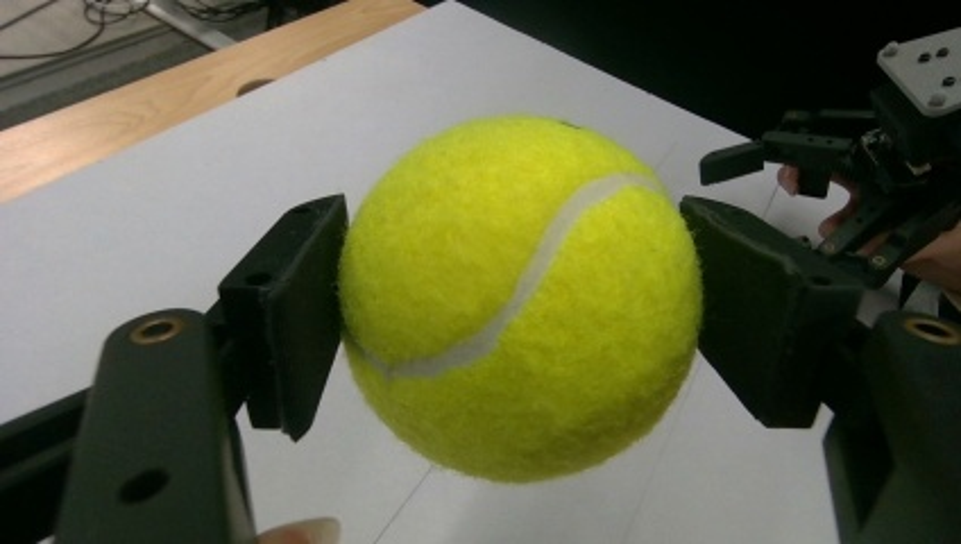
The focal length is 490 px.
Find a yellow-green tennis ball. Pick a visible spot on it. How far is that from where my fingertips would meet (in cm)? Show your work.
Where the fingertips would meet: at (502, 250), depth: about 10.8 cm
Yellow-green tennis ball: at (522, 275), depth: about 7.5 cm
Forward = object depth - fingertip depth = 7.5 - 10.8 = -3.3 cm
Right of the fingertips: about 0.2 cm
Down from the fingertips: about 0.5 cm
Distance = sqrt(forward^2 + right^2 + down^2) = sqrt((-3.3)^2 + 0.2^2 + 0.5^2) = 3.3 cm
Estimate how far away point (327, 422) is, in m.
0.242
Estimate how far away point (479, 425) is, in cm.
8.1
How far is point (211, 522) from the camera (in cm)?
4.6
